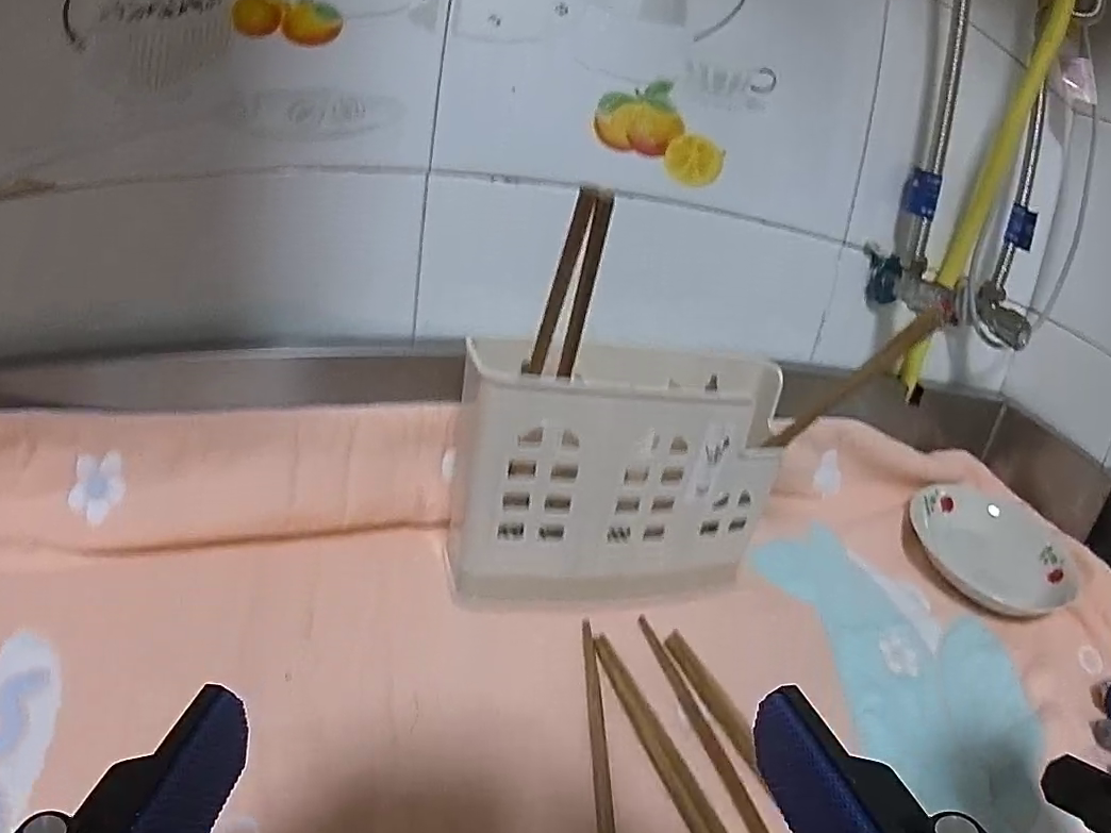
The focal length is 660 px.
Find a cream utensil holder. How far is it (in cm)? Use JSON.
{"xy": [607, 488], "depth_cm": 34.2}
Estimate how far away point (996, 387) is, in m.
0.579
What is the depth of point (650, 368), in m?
0.376
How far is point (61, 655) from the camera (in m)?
0.289
